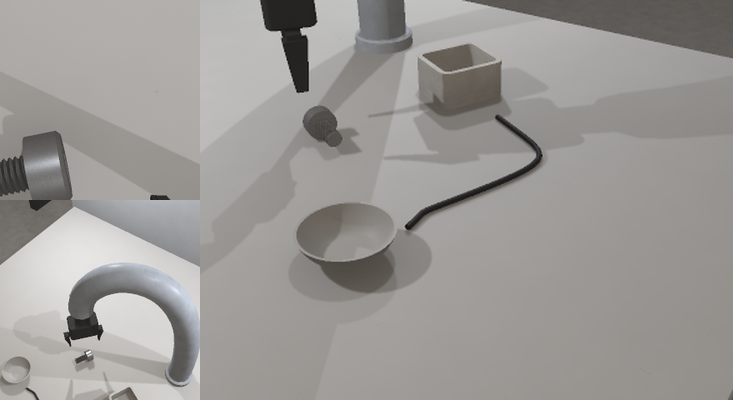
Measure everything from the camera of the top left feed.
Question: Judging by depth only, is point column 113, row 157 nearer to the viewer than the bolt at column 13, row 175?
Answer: No

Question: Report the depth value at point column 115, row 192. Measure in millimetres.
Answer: I'd say 247 mm.

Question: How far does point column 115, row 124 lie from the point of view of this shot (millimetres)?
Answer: Looks like 235 mm.

